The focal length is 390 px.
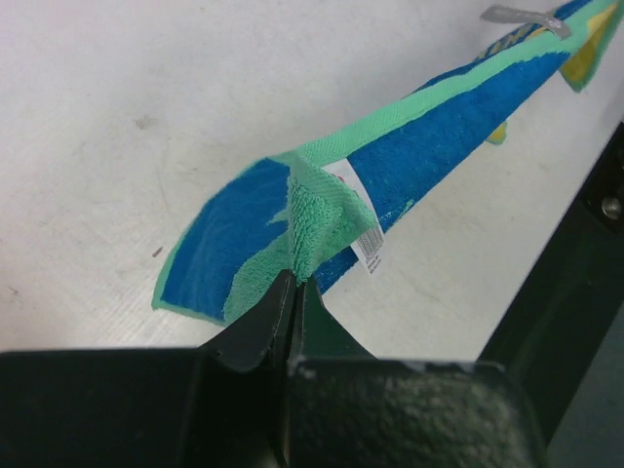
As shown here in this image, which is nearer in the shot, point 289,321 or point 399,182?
point 289,321

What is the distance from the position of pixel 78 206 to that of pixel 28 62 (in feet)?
0.48

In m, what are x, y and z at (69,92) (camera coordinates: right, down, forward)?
(-0.233, -0.142, 0.367)

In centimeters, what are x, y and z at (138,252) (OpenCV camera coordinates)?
(-16.4, 1.3, 36.6)

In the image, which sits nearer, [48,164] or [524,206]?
[48,164]

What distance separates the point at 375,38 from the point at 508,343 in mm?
395

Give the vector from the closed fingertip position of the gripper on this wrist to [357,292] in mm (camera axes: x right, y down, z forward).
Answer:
(56, 40, 264)

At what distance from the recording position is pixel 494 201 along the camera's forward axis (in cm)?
46.8

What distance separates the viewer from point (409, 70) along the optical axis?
460 millimetres

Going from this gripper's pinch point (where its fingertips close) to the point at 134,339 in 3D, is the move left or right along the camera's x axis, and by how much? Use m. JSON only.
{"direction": "left", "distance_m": 0.160}

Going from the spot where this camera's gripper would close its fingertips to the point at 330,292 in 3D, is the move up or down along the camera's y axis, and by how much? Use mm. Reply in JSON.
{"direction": "down", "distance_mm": 40}

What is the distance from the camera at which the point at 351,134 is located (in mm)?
169

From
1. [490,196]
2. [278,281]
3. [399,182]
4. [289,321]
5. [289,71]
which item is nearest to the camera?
[289,321]

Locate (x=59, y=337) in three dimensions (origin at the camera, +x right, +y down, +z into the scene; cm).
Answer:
(-22.6, 9.0, 34.2)

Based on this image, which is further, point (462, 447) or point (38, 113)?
point (38, 113)

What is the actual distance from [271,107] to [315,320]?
360mm

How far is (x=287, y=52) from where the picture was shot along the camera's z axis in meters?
0.43

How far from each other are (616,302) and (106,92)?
0.65 meters

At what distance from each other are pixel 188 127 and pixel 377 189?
288mm

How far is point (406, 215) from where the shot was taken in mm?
437

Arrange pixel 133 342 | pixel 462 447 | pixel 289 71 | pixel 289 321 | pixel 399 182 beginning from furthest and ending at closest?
1. pixel 289 71
2. pixel 133 342
3. pixel 399 182
4. pixel 289 321
5. pixel 462 447

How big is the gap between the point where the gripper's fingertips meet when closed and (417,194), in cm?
7.0

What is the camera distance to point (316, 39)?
43.6cm

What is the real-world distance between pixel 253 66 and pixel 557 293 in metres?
0.46

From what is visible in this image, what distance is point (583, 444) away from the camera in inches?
18.05

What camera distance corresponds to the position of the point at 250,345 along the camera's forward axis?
3.13 inches

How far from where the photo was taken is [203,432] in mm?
38
